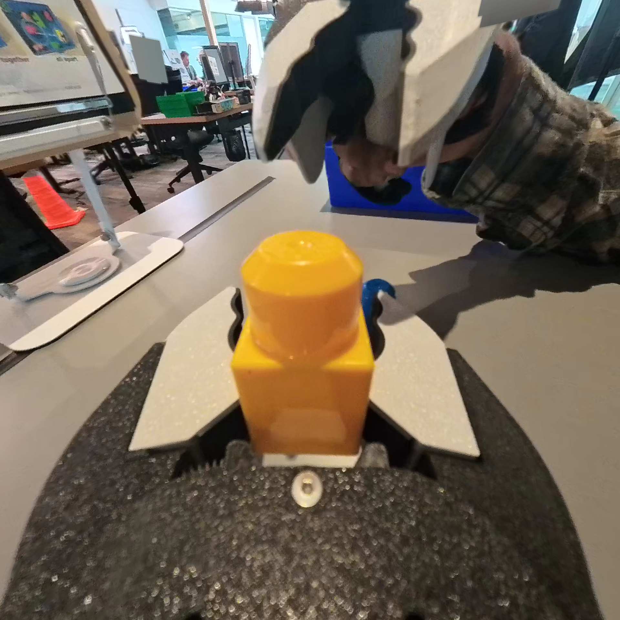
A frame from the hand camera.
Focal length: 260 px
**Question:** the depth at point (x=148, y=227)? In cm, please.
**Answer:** 46.0 cm.

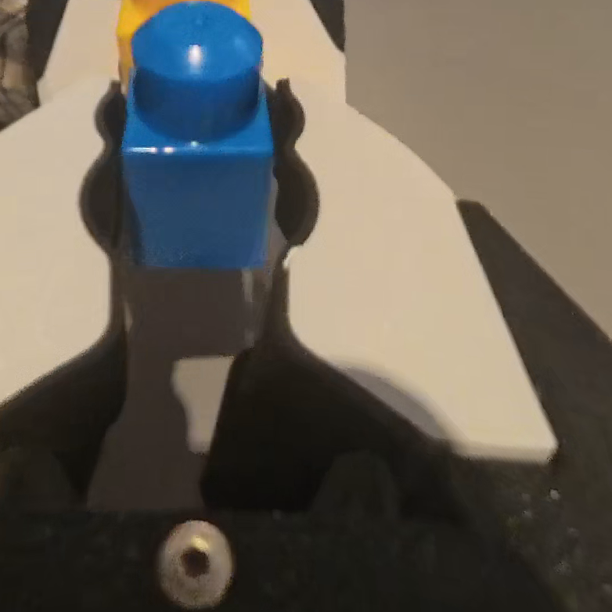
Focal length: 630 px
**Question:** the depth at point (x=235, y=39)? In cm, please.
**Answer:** 10.7 cm.

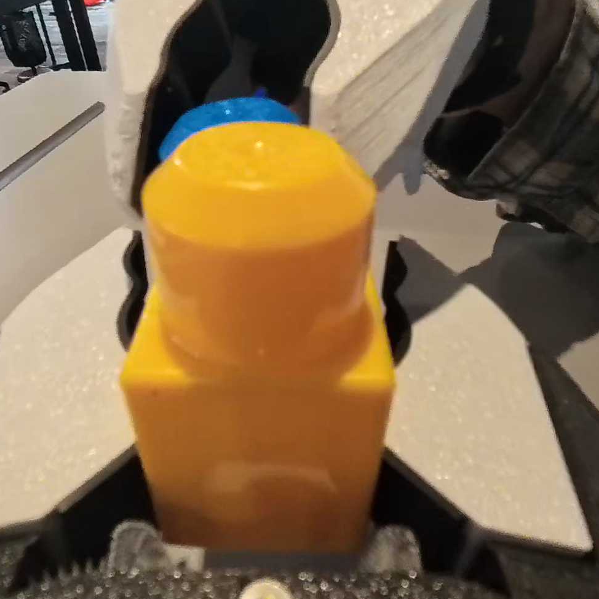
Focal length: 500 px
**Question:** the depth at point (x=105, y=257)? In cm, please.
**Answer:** 10.8 cm.

